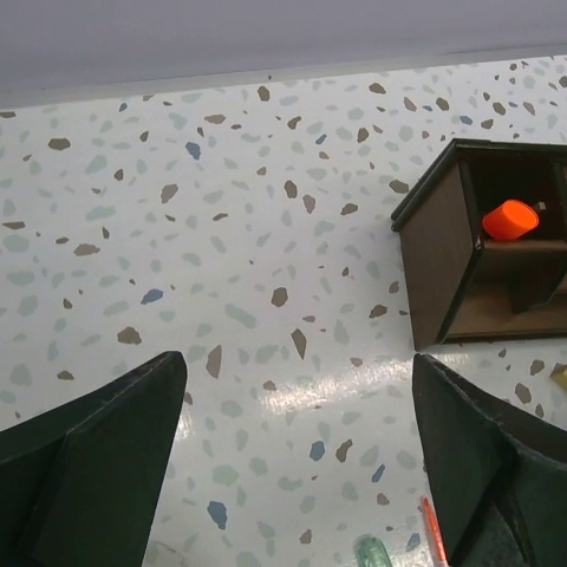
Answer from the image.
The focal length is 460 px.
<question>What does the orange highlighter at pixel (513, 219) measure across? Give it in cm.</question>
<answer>3.3cm</answer>
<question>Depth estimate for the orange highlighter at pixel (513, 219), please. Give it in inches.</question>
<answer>11.8in</answer>
